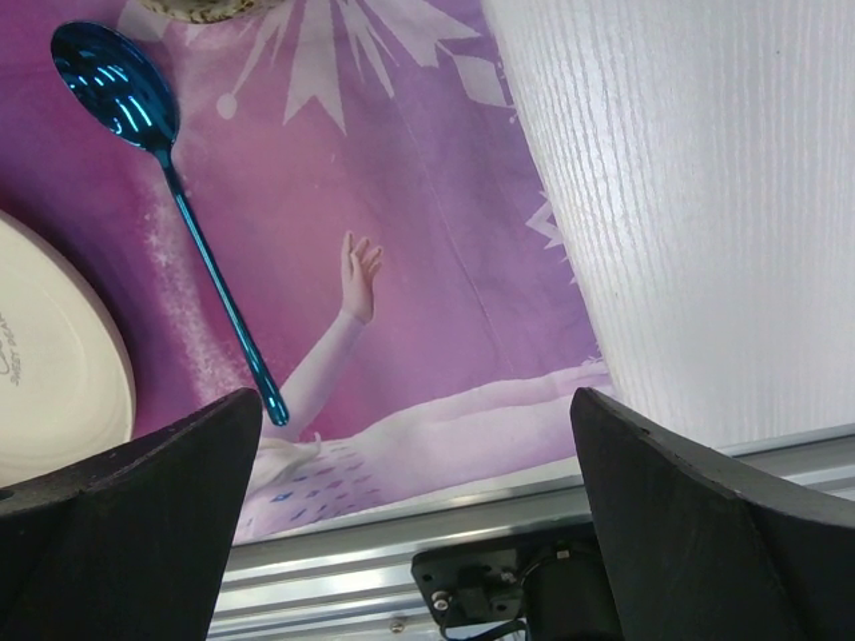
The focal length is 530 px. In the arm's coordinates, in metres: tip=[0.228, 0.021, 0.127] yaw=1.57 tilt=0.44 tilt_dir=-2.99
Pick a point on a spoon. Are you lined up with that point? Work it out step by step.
Spoon: at (104, 70)
Spot straight below the gripper: (433, 269)
Offset right in the image ≈ -0.129 m
Offset up in the image ≈ 0.085 m
Image right, in the arm's axes = (cos(yaw), sin(yaw)) = (cos(1.57), sin(1.57)) = (0.001, 1.000)
Image up, in the arm's axes = (-sin(yaw), cos(yaw)) = (-1.000, 0.001)
Move = offset right · image right + offset up · image up = -0.129 · (0.001, 1.000) + 0.085 · (-1.000, 0.001) = (-0.085, -0.129) m
Target = tip + move = (0.228, 0.021) + (-0.085, -0.129) = (0.143, -0.108) m
Distance to move = √((-0.085)² + (-0.129)²) = 0.154 m
Lined up (within 0.02 m)? 0.154 ≥ 0.02, so no
